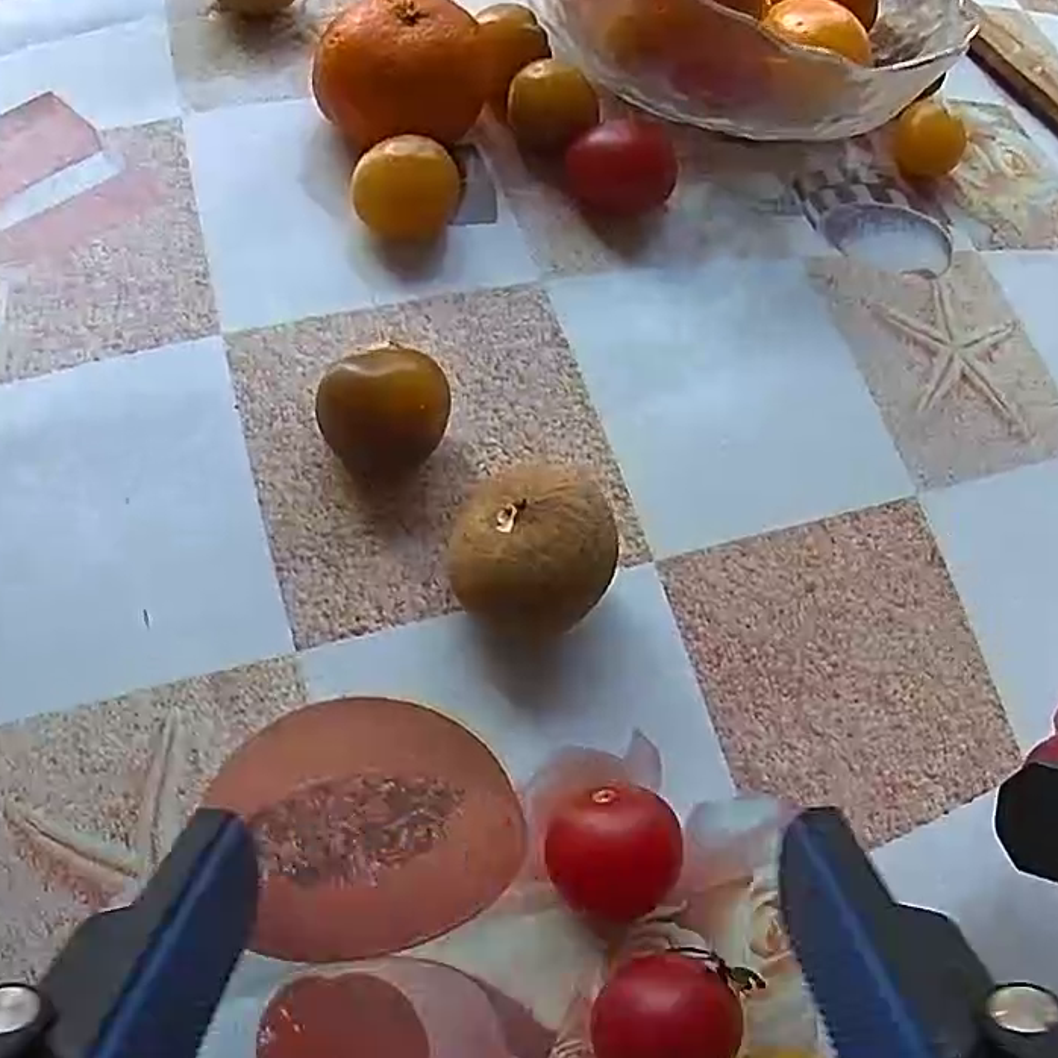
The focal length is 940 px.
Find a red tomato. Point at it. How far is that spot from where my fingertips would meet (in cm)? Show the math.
Where the fingertips would meet: at (518, 821), depth: about 13.1 cm
Red tomato: at (616, 845), depth: about 13.6 cm
Ahead = object depth - fingertip depth = 13.6 - 13.1 = 0.5 cm
Right of the fingertips: about 1.5 cm
Down from the fingertips: about 0.5 cm
Straight-line distance = sqrt(ahead^2 + right^2 + down^2) = sqrt(0.5^2 + 1.5^2 + 0.5^2) = 1.7 cm
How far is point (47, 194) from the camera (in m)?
0.170
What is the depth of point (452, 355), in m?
0.176
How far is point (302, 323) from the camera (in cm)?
17.1
